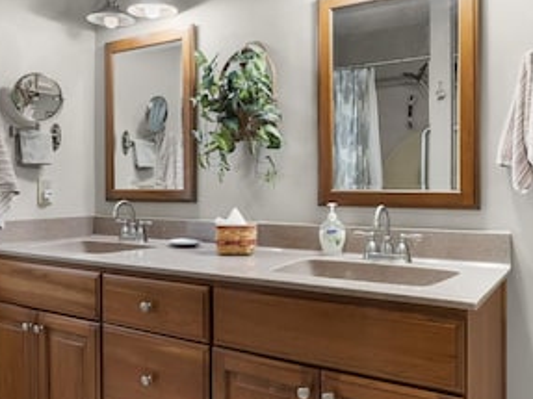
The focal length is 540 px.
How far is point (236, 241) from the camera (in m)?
2.047
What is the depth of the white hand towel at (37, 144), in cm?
244.8
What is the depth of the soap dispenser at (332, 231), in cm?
196.0
